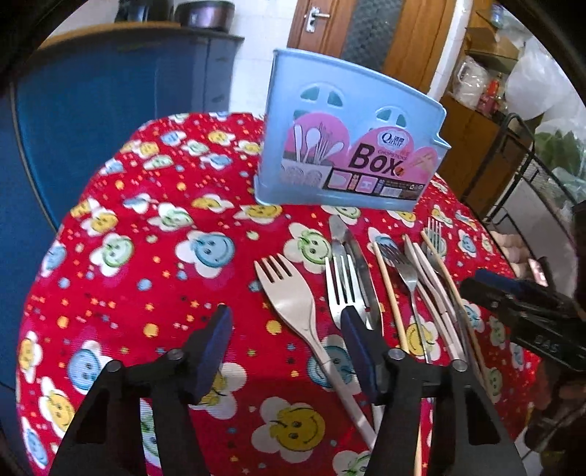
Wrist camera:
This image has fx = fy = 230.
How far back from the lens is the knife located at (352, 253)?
161 mm.
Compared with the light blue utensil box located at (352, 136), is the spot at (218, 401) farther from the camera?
No.
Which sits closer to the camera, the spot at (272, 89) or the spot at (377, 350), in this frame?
The spot at (377, 350).
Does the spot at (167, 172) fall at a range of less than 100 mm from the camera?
No.
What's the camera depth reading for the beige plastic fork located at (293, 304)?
131 mm.
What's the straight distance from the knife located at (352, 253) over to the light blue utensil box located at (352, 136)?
92 mm.
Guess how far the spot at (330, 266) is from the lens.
162 mm.
